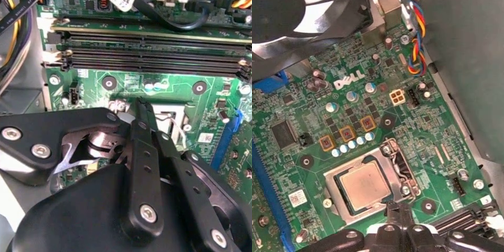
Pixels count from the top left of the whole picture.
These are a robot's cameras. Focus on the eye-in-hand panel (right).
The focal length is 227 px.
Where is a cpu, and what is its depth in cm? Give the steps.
Location: (365, 184)
Opposite edges: (347, 194), (383, 176)
Apparent size = √((383 − 347)² + (194 − 176)²) = 40 px
Physical size ≈ 3.2 cm
Depth = focal length × physical size ÷ apparent size = 227 × 3.2 ÷ 40 = 18.2 cm
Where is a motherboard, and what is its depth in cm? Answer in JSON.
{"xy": [439, 126], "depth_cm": 18.7}
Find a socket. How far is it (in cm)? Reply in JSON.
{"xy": [397, 161], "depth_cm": 18.4}
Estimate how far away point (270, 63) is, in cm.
13.6
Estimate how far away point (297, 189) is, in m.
0.189
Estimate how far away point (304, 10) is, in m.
0.102
